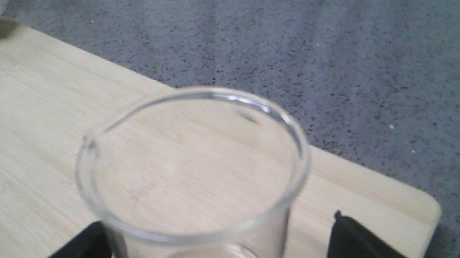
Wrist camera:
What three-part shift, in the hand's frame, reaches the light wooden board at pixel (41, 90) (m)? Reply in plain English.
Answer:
The arm brings its fingertips to the light wooden board by translating the gripper 0.104 m to the left, 0.022 m up and 0.119 m forward.
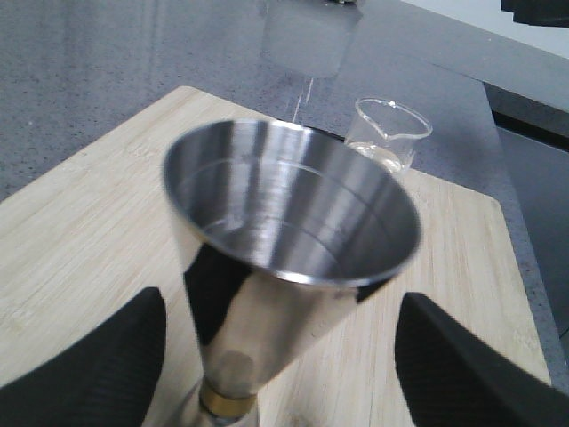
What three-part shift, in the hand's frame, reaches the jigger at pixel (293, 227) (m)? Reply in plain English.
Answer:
The arm brings its fingertips to the jigger by translating the gripper 0.002 m to the right, 0.029 m up and 0.004 m back.
